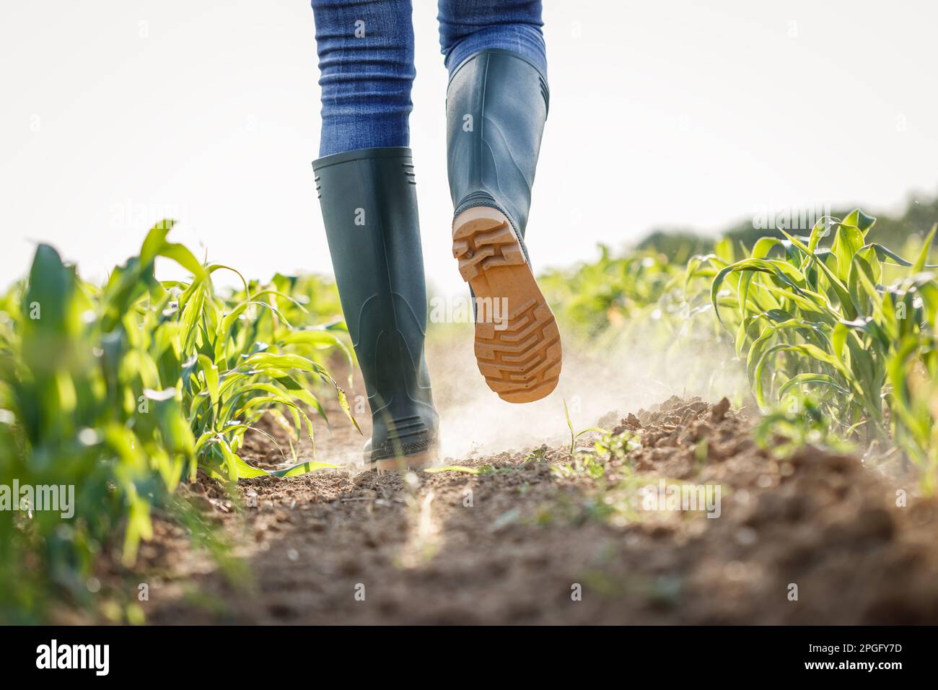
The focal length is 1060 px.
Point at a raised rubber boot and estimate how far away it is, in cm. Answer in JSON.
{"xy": [500, 219], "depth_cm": 112.1}
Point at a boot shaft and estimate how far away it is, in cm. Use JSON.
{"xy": [381, 286], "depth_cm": 122.5}
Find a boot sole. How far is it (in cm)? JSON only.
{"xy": [516, 312], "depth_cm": 116.2}
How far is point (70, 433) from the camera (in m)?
0.800
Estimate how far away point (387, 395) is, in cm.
124.4
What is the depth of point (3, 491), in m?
0.780
